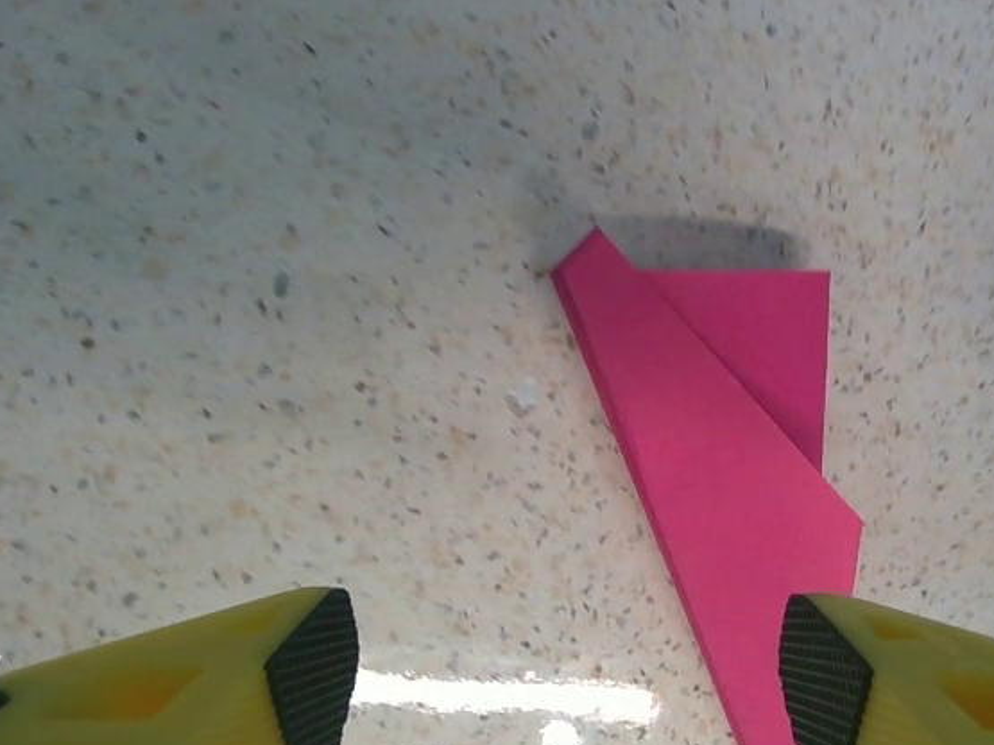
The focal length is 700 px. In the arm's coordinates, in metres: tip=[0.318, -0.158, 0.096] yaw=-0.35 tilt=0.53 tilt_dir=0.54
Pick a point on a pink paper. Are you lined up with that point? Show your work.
Pink paper: pixel (751, 529)
Going straight down, the gripper lands at: (450, 482)
Error right in the image ~ 0.078 m
Error up in the image ~ -0.015 m
Image right, in the arm's axes = (cos(yaw), sin(yaw)) = (cos(-0.35), sin(-0.35)) = (0.939, -0.343)
Image up, in the arm's axes = (-sin(yaw), cos(yaw)) = (0.343, 0.939)
Move = error right * image right + error up * image up = 0.078 * (0.939, -0.343) + (-0.015) * (0.343, 0.939) = (0.068, -0.041) m
Target = tip + move = (0.318, -0.158) + (0.068, -0.041) = (0.386, -0.199) m
Distance to move = sqrt(0.068**2 + (-0.041)**2) = 0.079 m
Lined up (within 0.02 m)? 0.079 >= 0.02, so no
